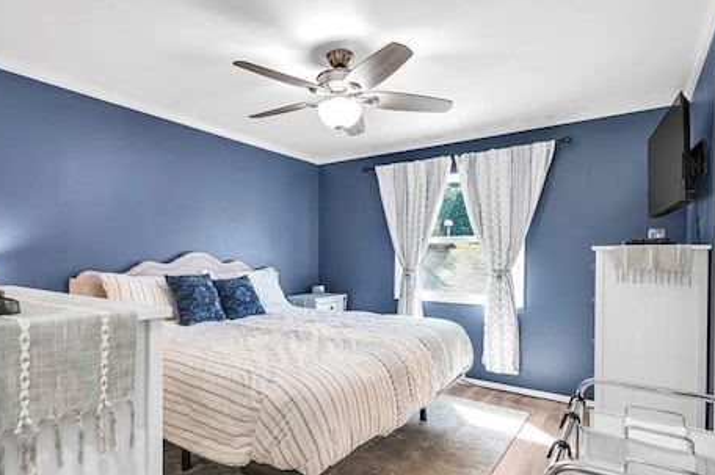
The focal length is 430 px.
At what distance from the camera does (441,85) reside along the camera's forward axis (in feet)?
10.6

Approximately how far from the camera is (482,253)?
444 centimetres

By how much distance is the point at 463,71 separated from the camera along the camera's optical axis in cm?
301

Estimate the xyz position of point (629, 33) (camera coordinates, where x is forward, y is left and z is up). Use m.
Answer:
(2.58, -1.50, 1.13)

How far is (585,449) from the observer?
137cm

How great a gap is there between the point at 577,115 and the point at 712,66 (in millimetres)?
1470

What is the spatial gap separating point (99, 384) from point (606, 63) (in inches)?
130

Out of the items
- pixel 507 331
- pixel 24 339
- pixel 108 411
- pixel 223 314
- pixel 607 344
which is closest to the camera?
pixel 24 339

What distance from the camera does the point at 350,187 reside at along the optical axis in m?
5.35

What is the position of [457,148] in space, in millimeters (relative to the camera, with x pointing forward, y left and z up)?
(4576, -1003, 903)

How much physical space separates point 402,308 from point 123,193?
2923mm

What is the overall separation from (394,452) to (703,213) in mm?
2367

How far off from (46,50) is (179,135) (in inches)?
53.3

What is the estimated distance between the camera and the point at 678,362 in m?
2.59

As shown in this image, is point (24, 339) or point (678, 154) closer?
point (24, 339)

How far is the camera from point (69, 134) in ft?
10.3

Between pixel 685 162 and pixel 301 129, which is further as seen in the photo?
pixel 301 129

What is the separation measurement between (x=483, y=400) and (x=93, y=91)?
4.09 m

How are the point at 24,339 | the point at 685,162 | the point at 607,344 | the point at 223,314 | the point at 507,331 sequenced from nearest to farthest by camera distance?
the point at 24,339, the point at 685,162, the point at 607,344, the point at 223,314, the point at 507,331

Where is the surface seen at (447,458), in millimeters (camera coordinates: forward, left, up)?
(2701, -558, -1391)

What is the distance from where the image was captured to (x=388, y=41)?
2.56m

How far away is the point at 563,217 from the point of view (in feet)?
13.1

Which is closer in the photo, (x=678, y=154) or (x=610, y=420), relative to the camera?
(x=610, y=420)
